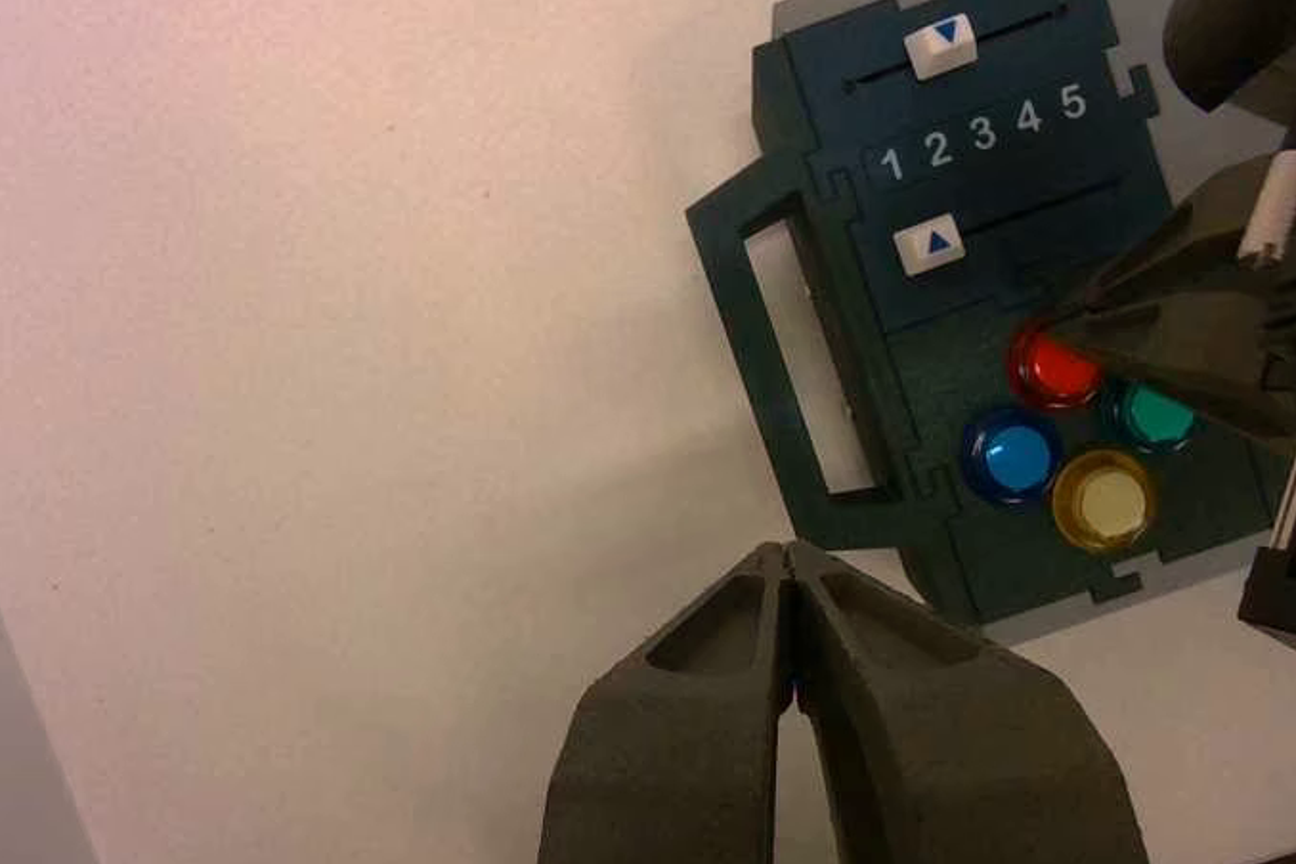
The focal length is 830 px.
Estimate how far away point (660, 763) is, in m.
0.061
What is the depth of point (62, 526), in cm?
35.9
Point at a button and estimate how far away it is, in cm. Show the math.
Pixel: (1058, 373)
Edges: (1010, 353), (1093, 397)
Size in pixels = sqrt((1093 - 1010)^2 + (397 - 353)^2) = 94 px
Actual size: about 2.9 cm
Depth = focal length * actual size / size in pixels = 830 * 2.9 / 94 = 25.6 cm
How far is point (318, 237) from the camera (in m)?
0.348
